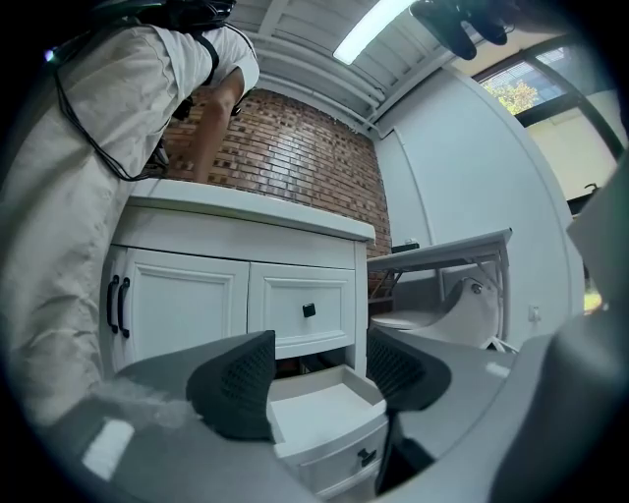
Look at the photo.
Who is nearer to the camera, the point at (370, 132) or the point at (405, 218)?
the point at (405, 218)
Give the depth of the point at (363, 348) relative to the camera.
roughly 38.7 cm
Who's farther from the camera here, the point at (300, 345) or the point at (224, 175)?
the point at (224, 175)
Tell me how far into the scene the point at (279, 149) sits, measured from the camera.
roughly 90.0 cm
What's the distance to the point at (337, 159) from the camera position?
roughly 112.0 cm
